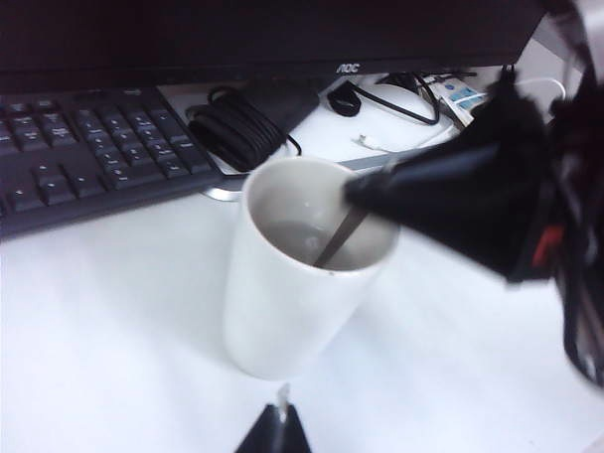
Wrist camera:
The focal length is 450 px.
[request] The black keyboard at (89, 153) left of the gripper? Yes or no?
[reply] yes
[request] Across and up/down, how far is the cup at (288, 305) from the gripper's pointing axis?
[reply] left by 0.9 centimeters / down by 5.0 centimeters
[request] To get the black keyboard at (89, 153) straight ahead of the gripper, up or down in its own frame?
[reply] down
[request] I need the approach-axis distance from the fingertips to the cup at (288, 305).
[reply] 10.5 centimeters
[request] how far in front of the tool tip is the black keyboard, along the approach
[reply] 25.7 centimeters
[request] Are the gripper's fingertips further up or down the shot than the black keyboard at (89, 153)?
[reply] down
